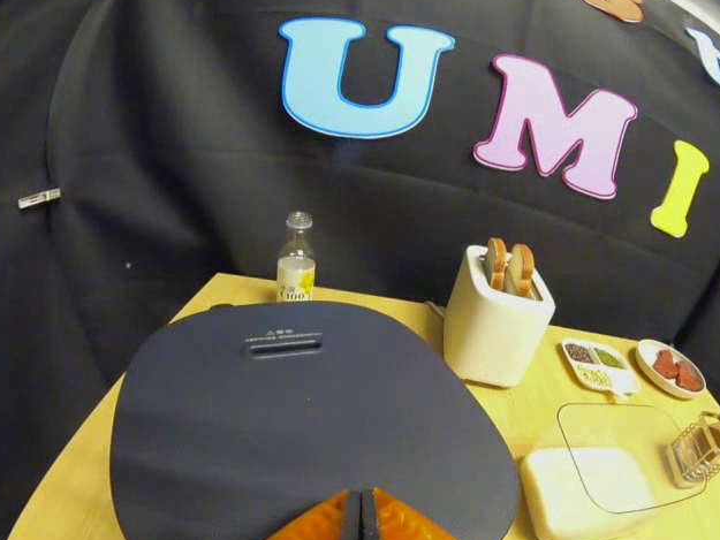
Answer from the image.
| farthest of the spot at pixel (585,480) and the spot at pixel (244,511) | spot at pixel (585,480) |
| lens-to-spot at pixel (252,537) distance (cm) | 10.4 |
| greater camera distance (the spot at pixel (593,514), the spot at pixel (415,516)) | spot at pixel (593,514) |
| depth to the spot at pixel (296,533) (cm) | 9.4 |
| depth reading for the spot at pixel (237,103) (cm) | 62.6 |
